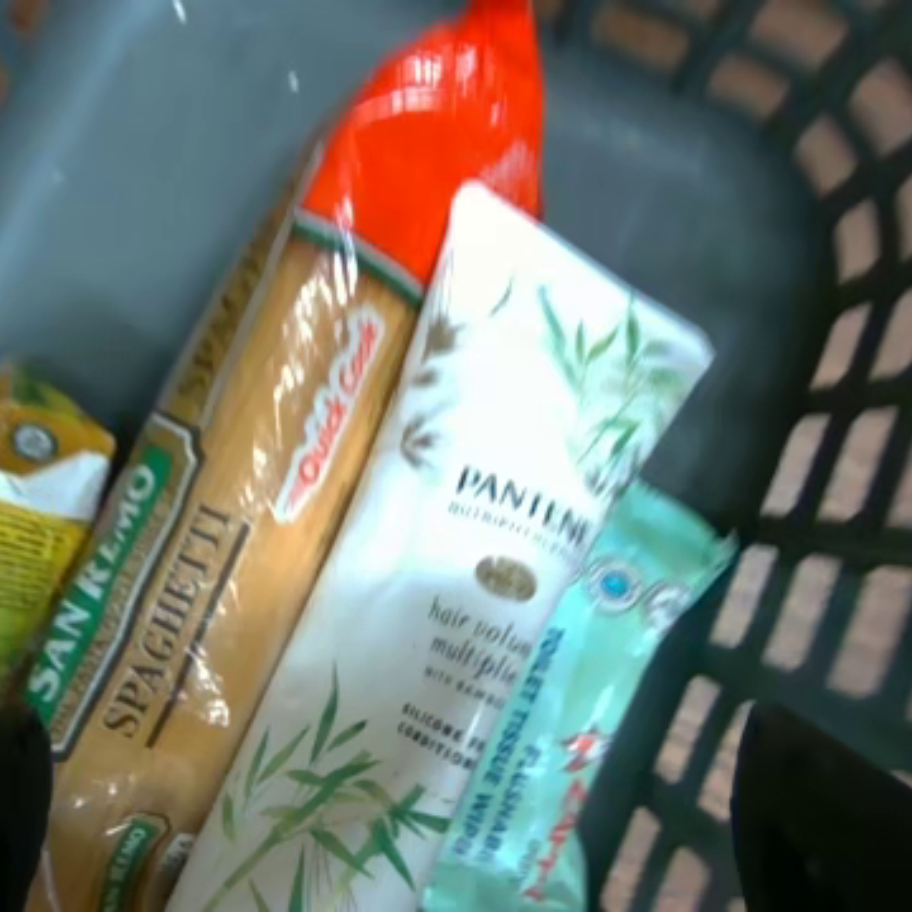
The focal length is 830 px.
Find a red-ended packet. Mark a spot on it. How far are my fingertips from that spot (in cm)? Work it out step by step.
Where the fingertips would meet: at (370, 750), depth ≈ 9.5 cm
Red-ended packet: at (181, 604), depth ≈ 18.0 cm
Forward = object depth - fingertip depth = 18.0 - 9.5 = 8.5 cm
Right of the fingertips ≈ -4.2 cm
Down from the fingertips ≈ -0.2 cm
Straight-line distance = sqrt(forward^2 + right^2 + down^2) = sqrt(8.5^2 + (-4.2)^2 + (-0.2)^2) = 9.5 cm
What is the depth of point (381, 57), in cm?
24.1
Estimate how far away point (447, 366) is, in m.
0.181
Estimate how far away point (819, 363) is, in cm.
21.5
